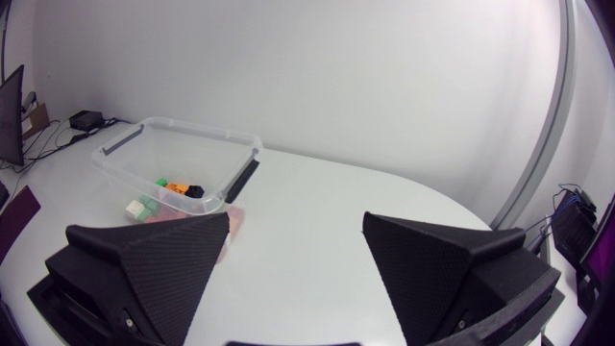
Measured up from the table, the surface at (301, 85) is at 216mm.
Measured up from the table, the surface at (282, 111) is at 126mm.
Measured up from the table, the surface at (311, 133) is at 73mm.
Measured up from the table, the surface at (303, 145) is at 28mm.
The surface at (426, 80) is 314mm above the table.
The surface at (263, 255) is 0mm above the table.
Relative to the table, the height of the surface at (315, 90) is 209mm.
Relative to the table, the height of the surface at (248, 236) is 0mm.
